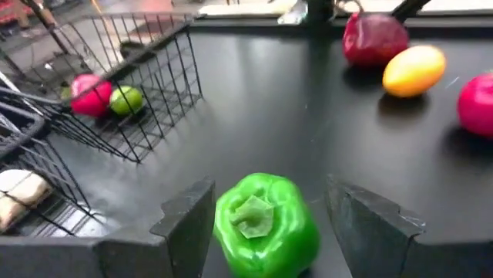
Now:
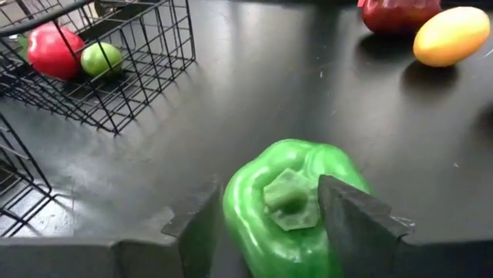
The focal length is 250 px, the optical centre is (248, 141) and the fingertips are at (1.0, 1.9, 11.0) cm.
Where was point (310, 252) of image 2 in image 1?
[262, 253]
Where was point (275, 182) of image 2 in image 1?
[244, 205]
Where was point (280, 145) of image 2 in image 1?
[250, 177]
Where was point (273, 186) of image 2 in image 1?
[242, 208]
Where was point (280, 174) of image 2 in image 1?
[247, 199]
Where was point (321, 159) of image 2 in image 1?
[275, 188]
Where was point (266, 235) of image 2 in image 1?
[236, 242]
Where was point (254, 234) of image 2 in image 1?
[229, 241]
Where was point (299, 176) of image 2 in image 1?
[260, 201]
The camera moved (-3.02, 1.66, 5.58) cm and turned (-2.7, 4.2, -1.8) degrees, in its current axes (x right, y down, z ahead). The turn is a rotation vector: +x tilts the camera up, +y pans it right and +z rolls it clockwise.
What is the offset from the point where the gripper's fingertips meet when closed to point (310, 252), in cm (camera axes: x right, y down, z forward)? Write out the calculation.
Same point in image 1: (262, 253)
Lens distortion: small
With the camera's turn undone = (262, 253) rotated by (2.7, -4.2, 1.8) degrees = (240, 239)
Shift in x = 240 - 310 = -70 px
Pixels from centre = 240 - 248 = -8 px
Depth = (focal length * move right - pixels from centre * move ahead) / shift = (250 * (-3.02) - (-8) * 5.58) / (-70) = (-755 - (-44.64)) / (-70) = -710.36 / (-70) = 10.1 cm
Right of the camera = (x - centre x) * depth / focal length = (310 - 248) * 10.1 / 250 = 2.5 cm
Down from the camera = (y - centre y) * depth / focal length = (252 - 141) * 10.1 / 250 = 4.5 cm
Offset = (right, down, depth) - fingertips = (2.5, 4.5, 10.1) - (1.0, 1.9, 11.0) = (1.5, 2.6, -0.9) cm
Between the fingers? no
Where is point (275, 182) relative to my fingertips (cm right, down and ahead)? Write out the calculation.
Same point in image 1: (244, 205)
Lens distortion: small
With the camera's turn undone = (244, 205) rotated by (2.7, -4.2, 1.8) degrees = (224, 192)
Shift in x = 224 - 275 = -51 px
Pixels from centre = 224 - 248 = -24 px
Depth = (focal length * move right - pixels from centre * move ahead) / shift = (250 * (-3.02) - (-24) * 5.58) / (-51) = (-755 - (-133.92)) / (-51) = -621.08 / (-51) = 12.2 cm
Right of the camera = (x - centre x) * depth / focal length = (275 - 248) * 12.2 / 250 = 1.3 cm
Down from the camera = (y - centre y) * depth / focal length = (182 - 141) * 12.2 / 250 = 2.0 cm
Offset = (right, down, depth) - fingertips = (1.3, 2.0, 12.2) - (1.0, 1.9, 11.0) = (0.3, 0.1, 1.2) cm
Between the fingers? maybe
